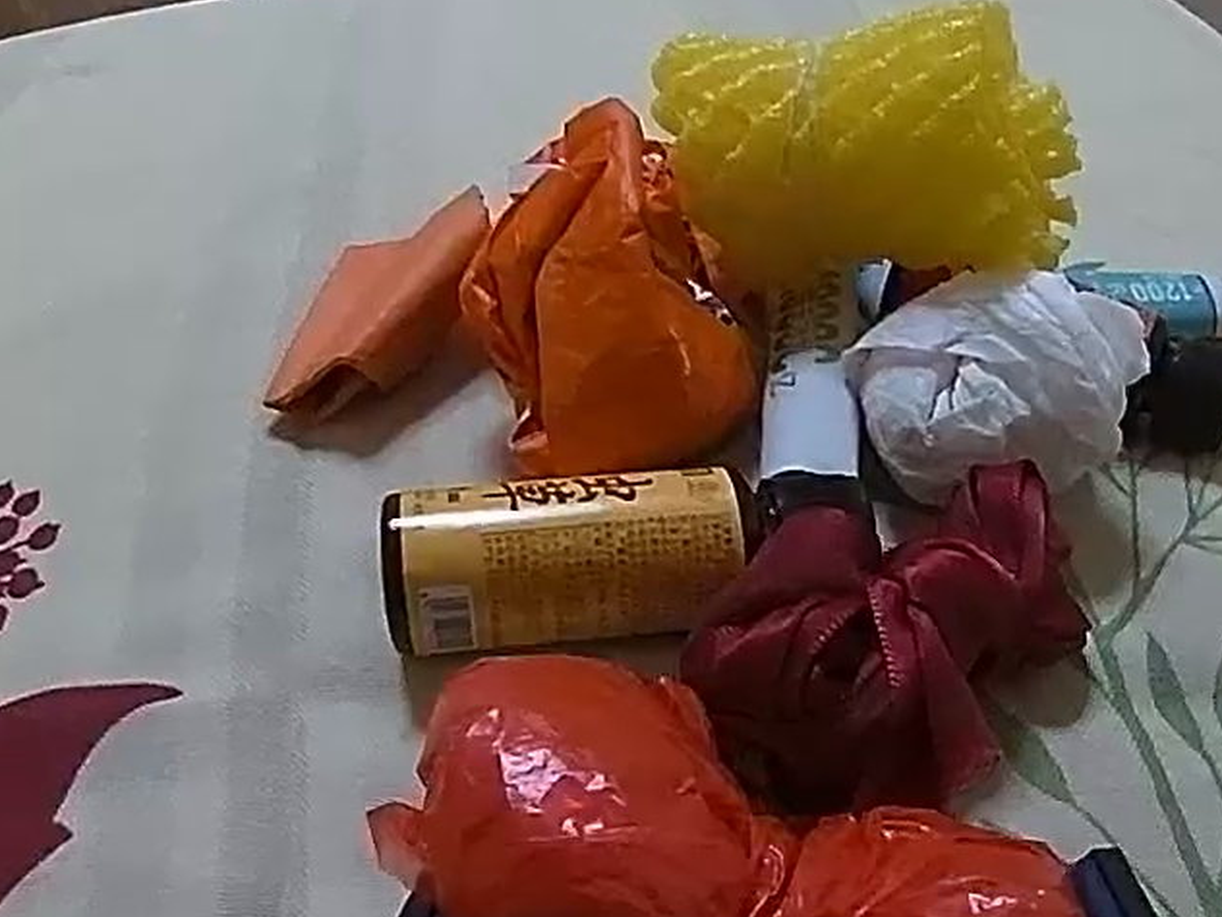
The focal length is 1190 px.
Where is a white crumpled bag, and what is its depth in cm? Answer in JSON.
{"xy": [996, 380], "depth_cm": 18.3}
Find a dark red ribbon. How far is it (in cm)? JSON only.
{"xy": [871, 650], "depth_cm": 14.7}
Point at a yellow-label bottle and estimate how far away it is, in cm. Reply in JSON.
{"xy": [561, 563], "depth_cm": 16.0}
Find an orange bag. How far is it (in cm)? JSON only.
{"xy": [600, 302], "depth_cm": 17.6}
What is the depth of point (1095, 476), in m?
0.21
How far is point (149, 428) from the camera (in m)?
0.20
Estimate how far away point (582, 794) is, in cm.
10.7
